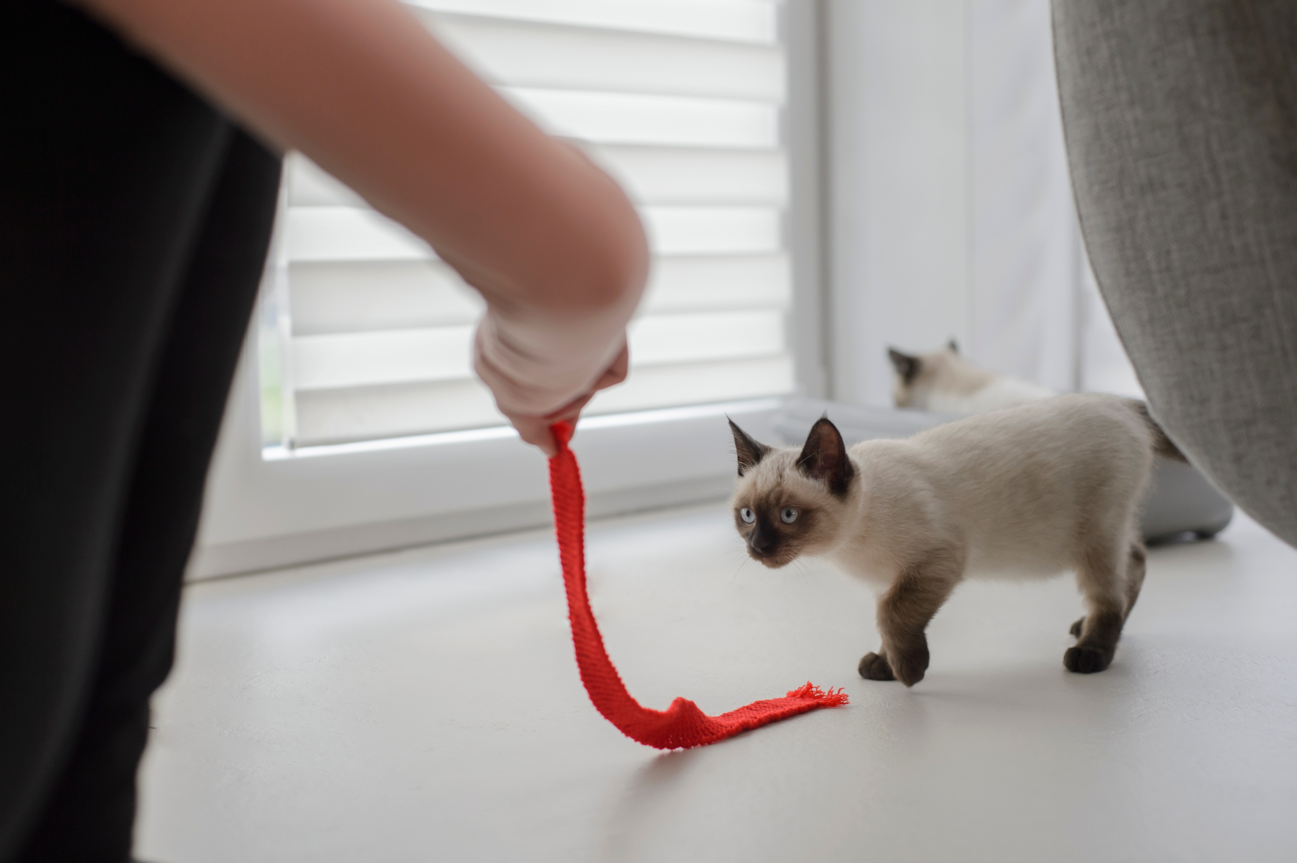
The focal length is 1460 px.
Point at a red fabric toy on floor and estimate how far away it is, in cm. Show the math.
Pixel: (599, 664)
Endpoints: (553, 428), (719, 739)
Span in the image = sqrt((719 - 553)**2 + (739 - 428)**2) = 353 px
Actual span ~ 17.2 cm
Distance from the camera = focal length * actual span / span in the image = 1460 * 17.2 / 353 = 71.1 cm
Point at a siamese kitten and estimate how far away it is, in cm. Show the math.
Pixel: (964, 515)
Endpoints: (734, 522), (1139, 507)
Span in the image = sqrt((1139 - 734)**2 + (522 - 507)**2) = 405 px
Actual span ~ 23.2 cm
Distance from the camera = focal length * actual span / span in the image = 1460 * 23.2 / 405 = 83.6 cm
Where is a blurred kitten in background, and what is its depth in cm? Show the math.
Pixel: (956, 384)
Endpoints: (896, 375), (1056, 394)
Span in the image = sqrt((1056 - 896)**2 + (394 - 375)**2) = 161 px
Actual span ~ 14.5 cm
Distance from the camera = focal length * actual span / span in the image = 1460 * 14.5 / 161 = 131.5 cm
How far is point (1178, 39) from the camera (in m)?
0.596
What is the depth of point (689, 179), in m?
1.474
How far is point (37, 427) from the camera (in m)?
0.519
